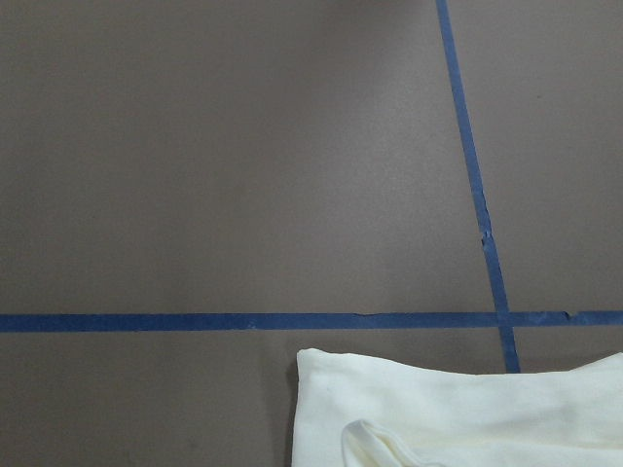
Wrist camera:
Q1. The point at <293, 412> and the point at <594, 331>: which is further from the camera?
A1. The point at <594, 331>

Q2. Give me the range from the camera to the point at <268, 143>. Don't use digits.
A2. Thirty-two centimetres

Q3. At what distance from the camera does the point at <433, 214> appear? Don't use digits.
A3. Thirty-two centimetres

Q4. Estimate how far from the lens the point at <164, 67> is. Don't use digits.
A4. Thirty-three centimetres

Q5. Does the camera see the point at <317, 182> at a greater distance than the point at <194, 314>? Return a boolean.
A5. True

